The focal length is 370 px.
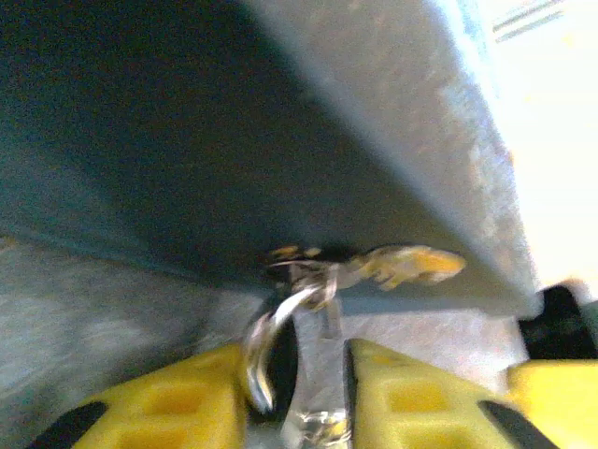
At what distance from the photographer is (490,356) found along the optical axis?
1.254 feet

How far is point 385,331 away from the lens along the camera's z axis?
0.640ft

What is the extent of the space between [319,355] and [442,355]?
0.523ft

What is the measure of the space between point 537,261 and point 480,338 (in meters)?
0.269

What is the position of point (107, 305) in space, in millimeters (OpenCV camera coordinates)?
(-42, 18, 83)

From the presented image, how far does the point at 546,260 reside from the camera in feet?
1.790

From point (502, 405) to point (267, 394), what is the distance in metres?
0.043

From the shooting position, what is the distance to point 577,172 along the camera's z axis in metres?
0.534

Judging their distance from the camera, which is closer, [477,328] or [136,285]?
[136,285]

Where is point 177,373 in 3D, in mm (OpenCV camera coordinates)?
(-24, 30, 75)

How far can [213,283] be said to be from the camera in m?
0.106

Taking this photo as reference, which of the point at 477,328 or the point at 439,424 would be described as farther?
the point at 477,328

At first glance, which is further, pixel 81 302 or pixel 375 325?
pixel 375 325

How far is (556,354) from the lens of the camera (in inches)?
7.45

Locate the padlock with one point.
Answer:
(318, 359)

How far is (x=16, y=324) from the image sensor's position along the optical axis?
69 millimetres

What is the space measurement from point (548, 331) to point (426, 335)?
71 mm

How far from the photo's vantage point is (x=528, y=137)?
1.893 ft
